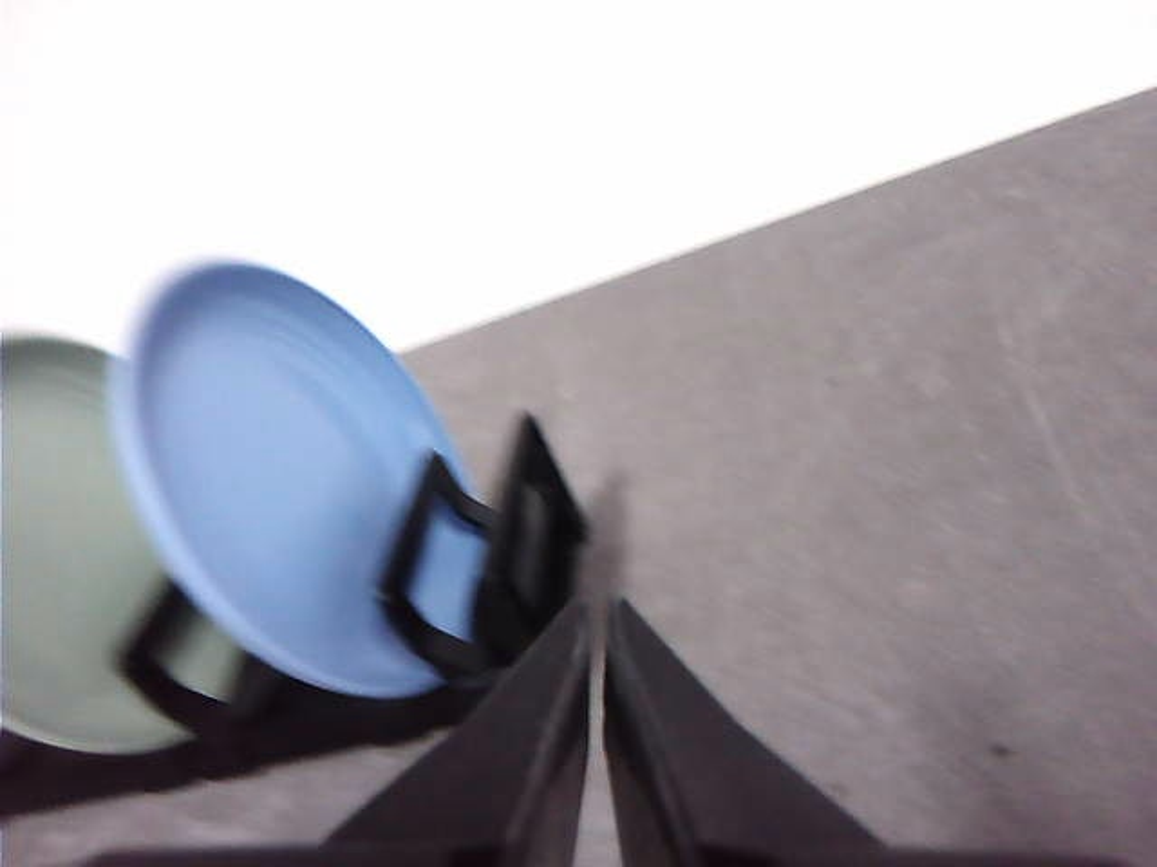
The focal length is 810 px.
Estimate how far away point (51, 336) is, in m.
0.392
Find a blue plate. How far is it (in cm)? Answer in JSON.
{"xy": [279, 438], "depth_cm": 36.6}
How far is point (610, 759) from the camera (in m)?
0.114
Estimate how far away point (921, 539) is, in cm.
34.2
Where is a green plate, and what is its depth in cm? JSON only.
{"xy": [82, 573], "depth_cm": 38.2}
